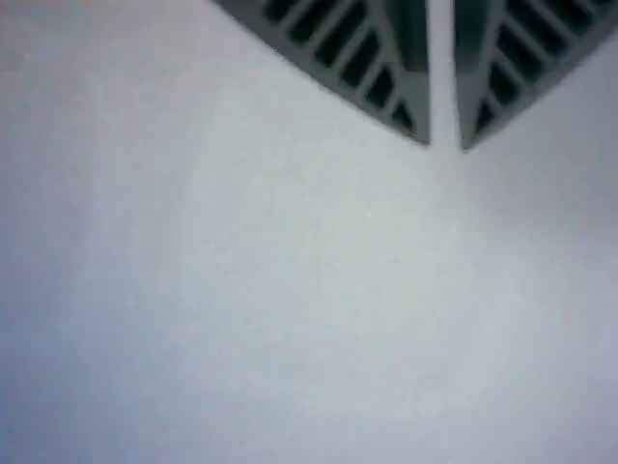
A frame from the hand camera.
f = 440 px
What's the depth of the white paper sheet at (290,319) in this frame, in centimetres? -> 15.2 centimetres.
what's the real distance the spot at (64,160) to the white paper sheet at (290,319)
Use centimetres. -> Around 9.4 centimetres, point to point.
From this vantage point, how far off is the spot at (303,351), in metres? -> Depth: 0.152 metres.
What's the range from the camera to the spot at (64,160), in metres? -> Looks like 0.150 metres.
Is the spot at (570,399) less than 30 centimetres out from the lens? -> yes
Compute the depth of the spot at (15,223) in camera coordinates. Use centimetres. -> Around 14.6 centimetres.
